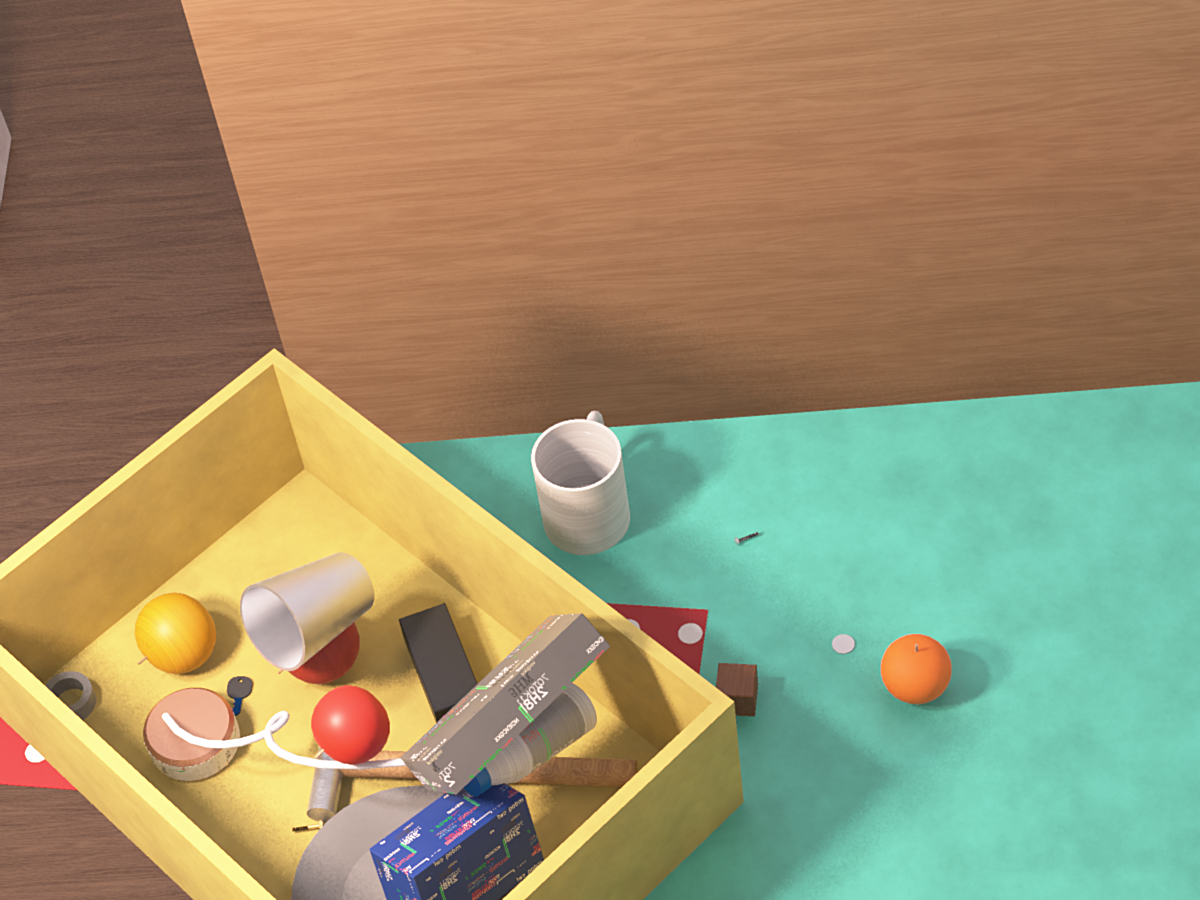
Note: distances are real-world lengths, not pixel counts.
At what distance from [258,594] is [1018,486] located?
0.740m

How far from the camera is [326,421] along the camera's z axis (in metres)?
2.474

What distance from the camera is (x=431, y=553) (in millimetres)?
2493

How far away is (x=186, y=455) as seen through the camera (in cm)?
245.9

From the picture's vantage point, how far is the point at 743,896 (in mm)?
2284

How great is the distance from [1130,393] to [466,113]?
745 millimetres

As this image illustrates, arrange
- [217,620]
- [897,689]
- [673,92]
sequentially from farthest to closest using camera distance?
1. [673,92]
2. [217,620]
3. [897,689]

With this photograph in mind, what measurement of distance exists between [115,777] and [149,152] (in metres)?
1.777

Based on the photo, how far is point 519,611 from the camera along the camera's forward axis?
241.4 cm

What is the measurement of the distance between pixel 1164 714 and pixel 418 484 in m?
0.710

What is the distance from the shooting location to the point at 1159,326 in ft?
9.971

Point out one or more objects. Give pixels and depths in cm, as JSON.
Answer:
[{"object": "cube", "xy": [739, 686], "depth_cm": 237.4}]

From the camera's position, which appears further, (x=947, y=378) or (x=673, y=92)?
(x=947, y=378)

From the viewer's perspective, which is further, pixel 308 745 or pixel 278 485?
pixel 278 485

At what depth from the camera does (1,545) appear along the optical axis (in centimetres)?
342.0

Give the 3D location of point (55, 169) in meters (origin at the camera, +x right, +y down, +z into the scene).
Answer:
(-0.802, -0.413, 3.836)

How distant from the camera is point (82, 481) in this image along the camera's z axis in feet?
11.395

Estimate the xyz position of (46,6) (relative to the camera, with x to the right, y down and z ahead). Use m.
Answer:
(-0.862, -0.691, 4.056)
